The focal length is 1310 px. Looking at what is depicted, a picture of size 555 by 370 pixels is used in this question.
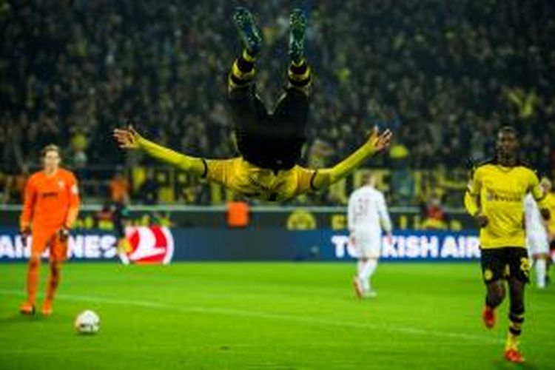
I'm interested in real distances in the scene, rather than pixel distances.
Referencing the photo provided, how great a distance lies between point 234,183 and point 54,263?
24.0 feet

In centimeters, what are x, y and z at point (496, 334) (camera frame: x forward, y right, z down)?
(1920, 321, 219)

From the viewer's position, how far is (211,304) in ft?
79.4

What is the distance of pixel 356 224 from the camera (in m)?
26.8

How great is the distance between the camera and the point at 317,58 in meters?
42.3

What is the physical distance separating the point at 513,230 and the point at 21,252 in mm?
21549

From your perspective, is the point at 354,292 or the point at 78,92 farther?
the point at 78,92

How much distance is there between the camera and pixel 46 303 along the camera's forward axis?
2147 cm

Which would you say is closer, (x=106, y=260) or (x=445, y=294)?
(x=445, y=294)

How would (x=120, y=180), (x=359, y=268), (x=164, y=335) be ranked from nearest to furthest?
1. (x=164, y=335)
2. (x=359, y=268)
3. (x=120, y=180)

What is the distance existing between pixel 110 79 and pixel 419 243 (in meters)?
10.3

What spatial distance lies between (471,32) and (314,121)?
7.74 m

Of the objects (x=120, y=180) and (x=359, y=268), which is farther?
(x=120, y=180)

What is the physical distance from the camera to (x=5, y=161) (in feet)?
116

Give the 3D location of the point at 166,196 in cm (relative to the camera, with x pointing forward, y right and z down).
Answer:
(3697, -311, 32)

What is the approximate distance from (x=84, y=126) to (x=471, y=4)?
15.3 m

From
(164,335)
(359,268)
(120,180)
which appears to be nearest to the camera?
(164,335)

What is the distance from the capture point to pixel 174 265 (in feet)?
119

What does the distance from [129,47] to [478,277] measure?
44.7 feet

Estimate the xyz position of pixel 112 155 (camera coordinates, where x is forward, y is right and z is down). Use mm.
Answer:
(36969, -4634, -823)

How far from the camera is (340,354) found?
55.1 feet

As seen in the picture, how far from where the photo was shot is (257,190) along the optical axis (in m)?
14.6

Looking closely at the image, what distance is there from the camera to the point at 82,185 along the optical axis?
3628cm
